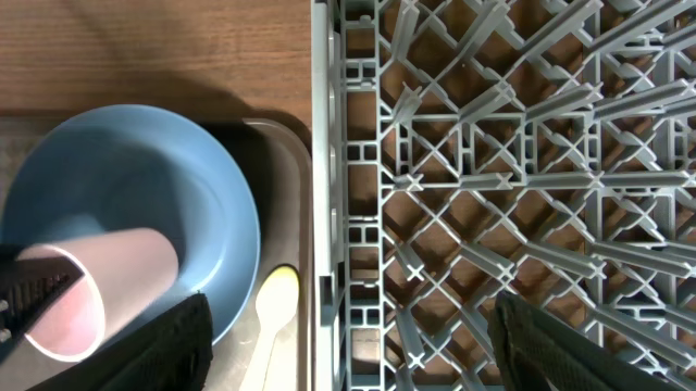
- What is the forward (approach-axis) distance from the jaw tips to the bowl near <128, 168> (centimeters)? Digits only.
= 20.8
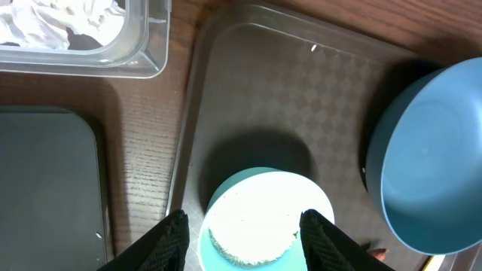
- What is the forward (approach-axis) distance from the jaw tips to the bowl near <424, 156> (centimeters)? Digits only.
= 17.7
